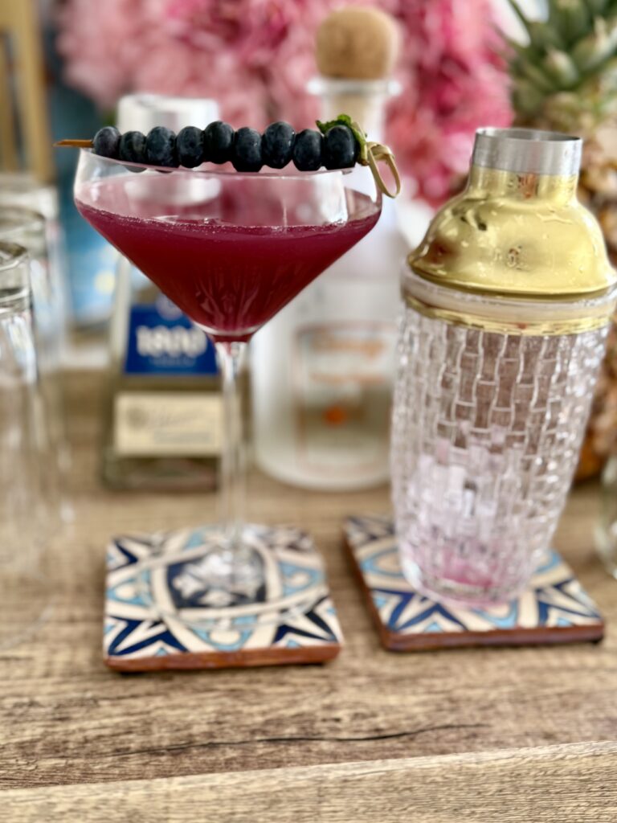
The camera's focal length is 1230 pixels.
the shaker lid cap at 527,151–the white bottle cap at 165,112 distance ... 17.1 centimeters
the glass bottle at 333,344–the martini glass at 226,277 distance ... 18.2 centimeters
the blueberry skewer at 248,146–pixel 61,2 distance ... 39.3 centimeters
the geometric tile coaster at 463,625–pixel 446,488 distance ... 5.9 centimeters
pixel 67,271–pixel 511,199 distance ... 39.6 centimeters
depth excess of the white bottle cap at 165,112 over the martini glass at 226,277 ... 8.1 centimeters
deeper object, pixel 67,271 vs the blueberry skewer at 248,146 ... pixel 67,271
